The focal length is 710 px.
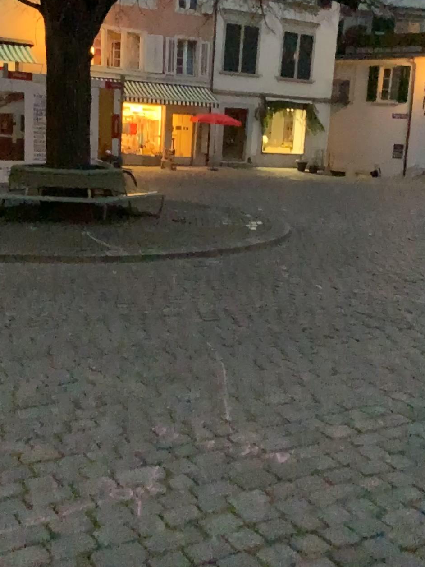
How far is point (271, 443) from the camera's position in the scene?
11.0 feet

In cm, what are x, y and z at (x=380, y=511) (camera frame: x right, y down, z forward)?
(64, 87, 276)

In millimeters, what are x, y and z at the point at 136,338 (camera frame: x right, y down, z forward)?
(-512, 376, 4908)

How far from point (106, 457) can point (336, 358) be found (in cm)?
200

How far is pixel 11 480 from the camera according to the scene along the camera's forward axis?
289 cm

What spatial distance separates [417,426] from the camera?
363 centimetres

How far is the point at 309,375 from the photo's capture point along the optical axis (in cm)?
433

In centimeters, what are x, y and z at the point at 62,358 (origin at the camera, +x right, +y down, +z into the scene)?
(-91, 46, 443)

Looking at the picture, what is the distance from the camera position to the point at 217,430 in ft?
11.4

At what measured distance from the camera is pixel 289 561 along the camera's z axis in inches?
94.3

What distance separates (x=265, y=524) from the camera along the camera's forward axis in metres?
2.62

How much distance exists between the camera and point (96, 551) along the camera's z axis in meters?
2.41

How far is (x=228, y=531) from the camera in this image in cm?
257
